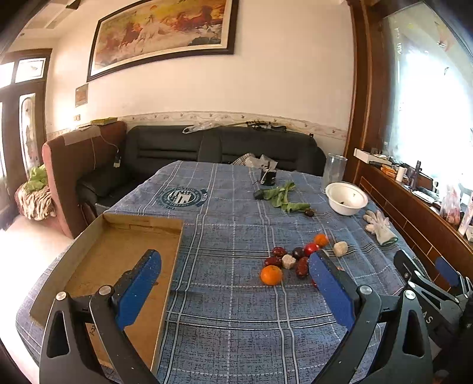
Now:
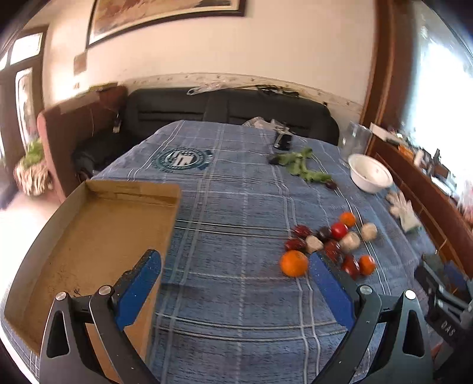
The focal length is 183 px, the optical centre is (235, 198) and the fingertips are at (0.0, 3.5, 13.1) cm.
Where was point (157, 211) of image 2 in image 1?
[164, 240]
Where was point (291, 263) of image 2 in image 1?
[269, 275]
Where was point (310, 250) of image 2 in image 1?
[285, 265]
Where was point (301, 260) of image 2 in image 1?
[276, 272]
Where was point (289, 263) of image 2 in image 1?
[268, 275]
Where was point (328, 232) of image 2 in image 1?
[301, 251]
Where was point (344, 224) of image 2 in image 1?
[316, 244]
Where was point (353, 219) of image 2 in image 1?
[325, 240]
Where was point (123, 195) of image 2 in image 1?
[136, 227]
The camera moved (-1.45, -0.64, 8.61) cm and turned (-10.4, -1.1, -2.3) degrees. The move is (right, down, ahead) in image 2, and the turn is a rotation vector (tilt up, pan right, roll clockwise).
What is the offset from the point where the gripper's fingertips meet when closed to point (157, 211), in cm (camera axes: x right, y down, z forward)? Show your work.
Match in image 1: (164, 240)
Lens distortion: too large to triangulate
Estimated depth ≈ 27.4 cm
Right of the camera ≈ -12.6 cm
Down from the camera ≈ 2.1 cm
From the fingertips = (right, down, depth) − fingertips = (-12.6, 2.1, 27.4) − (0.0, 3.5, 13.1) = (-12.6, -1.4, 14.3) cm
Is that point where the fingertips would close? no
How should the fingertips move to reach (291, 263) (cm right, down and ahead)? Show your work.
Match in image 1: (269, 275)
Lens distortion: too large to triangulate
Estimated depth ≈ 20.6 cm
Right of the camera ≈ 6.9 cm
Down from the camera ≈ 8.0 cm
From the fingertips = (right, down, depth) − fingertips = (6.9, 8.0, 20.6) − (0.0, 3.5, 13.1) = (6.9, 4.5, 7.5) cm
Is that point where the fingertips would close? no
